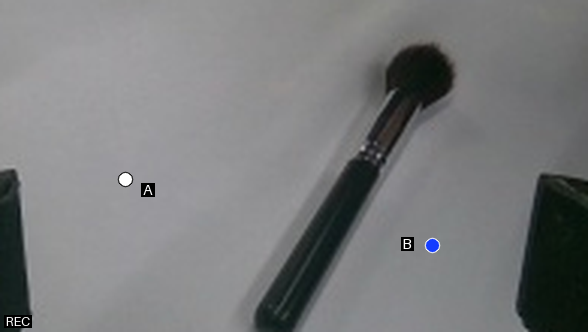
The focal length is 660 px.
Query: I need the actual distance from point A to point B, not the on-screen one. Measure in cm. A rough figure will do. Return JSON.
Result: {"value_cm": 11}
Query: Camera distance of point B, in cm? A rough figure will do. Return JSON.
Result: {"value_cm": 23}
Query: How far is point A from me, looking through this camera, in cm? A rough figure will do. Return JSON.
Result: {"value_cm": 20}
